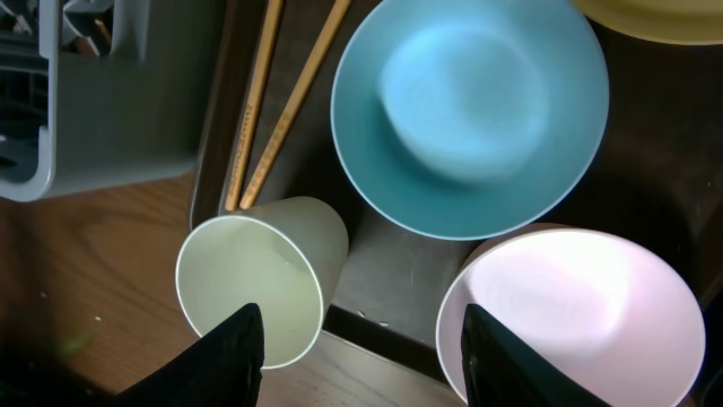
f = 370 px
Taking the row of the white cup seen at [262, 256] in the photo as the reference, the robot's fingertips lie below it.
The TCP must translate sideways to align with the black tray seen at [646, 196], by 6.2 inches right.
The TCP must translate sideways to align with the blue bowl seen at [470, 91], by 2.4 inches right.
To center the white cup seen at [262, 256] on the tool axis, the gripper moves 2.4 inches left and 2.3 inches down.
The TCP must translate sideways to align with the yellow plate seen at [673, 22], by 5.9 inches right.
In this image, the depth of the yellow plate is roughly 6.8 inches.
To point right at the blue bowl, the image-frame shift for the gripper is up.
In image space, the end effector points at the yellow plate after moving up.
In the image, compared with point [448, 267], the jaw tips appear lower.
